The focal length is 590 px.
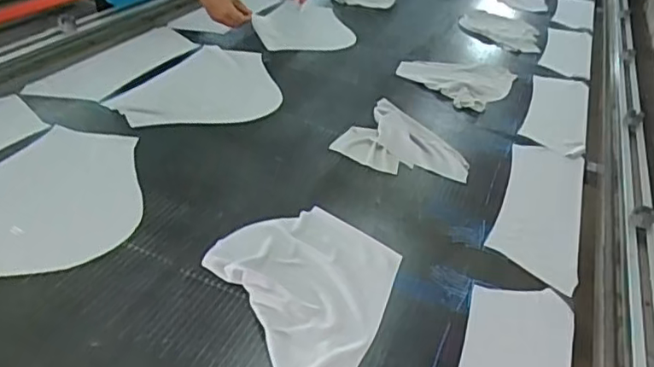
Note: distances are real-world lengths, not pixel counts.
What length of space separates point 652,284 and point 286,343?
65.7 cm

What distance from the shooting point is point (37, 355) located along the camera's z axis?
68.5 centimetres

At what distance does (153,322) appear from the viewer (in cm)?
75.6

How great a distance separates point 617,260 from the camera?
1.002m

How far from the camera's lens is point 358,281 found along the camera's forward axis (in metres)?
0.864

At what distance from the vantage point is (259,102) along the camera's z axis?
1261 mm

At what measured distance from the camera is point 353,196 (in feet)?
3.406

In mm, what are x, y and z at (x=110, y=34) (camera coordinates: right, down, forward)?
(-518, -357, 1423)

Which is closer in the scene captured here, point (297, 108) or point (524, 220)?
point (524, 220)

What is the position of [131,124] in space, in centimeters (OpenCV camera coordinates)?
(-37.5, -11.4, 114.2)

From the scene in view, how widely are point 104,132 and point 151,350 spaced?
0.521 m

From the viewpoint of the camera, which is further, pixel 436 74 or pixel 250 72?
pixel 436 74

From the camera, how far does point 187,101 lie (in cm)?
119.5

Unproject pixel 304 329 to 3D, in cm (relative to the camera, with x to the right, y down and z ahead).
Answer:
(-2.9, 19.1, 77.4)

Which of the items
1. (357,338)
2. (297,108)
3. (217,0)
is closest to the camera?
(357,338)

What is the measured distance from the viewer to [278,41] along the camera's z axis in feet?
5.066

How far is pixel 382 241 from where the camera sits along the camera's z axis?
0.949 metres

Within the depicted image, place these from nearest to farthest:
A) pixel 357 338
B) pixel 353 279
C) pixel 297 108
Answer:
pixel 357 338, pixel 353 279, pixel 297 108

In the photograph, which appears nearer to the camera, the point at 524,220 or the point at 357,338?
the point at 357,338

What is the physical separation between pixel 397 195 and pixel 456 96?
1.534 feet

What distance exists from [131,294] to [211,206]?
0.220 meters

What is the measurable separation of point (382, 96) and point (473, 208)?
367 millimetres

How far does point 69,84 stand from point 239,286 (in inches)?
25.52
